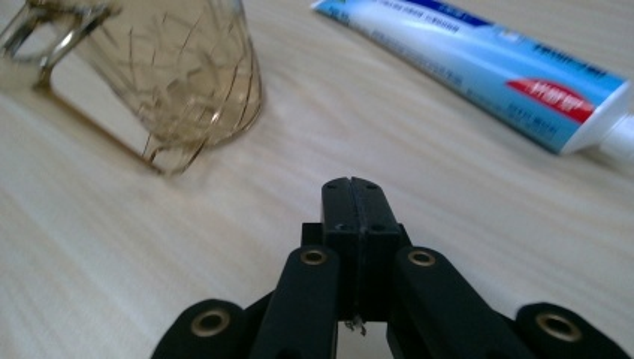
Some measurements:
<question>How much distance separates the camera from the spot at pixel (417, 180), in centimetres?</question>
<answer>Approximately 16 centimetres.</answer>
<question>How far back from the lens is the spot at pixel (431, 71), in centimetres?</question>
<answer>Approximately 18 centimetres.</answer>
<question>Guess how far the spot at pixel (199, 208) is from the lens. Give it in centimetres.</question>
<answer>Approximately 16 centimetres.</answer>
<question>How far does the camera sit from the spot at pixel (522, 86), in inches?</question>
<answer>Approximately 6 inches.</answer>
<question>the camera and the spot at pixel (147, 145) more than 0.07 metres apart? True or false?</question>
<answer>True.</answer>
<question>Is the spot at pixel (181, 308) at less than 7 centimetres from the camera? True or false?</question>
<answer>False.</answer>
